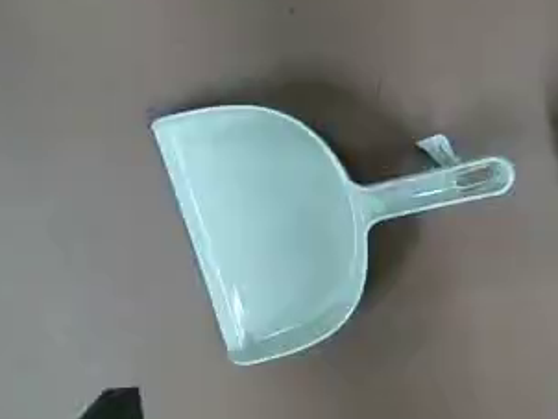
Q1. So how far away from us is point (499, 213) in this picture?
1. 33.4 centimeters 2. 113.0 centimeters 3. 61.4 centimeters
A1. 3

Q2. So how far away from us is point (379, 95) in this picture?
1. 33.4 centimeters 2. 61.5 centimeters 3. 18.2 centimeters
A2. 2

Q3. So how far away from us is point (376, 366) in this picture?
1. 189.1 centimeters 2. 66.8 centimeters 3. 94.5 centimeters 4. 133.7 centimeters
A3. 2

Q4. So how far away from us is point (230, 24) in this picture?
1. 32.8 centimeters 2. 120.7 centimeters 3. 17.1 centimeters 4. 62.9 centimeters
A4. 4

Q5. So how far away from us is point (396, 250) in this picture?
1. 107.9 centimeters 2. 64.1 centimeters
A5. 2

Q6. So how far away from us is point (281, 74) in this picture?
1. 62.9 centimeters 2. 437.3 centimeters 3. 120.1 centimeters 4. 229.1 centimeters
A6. 1

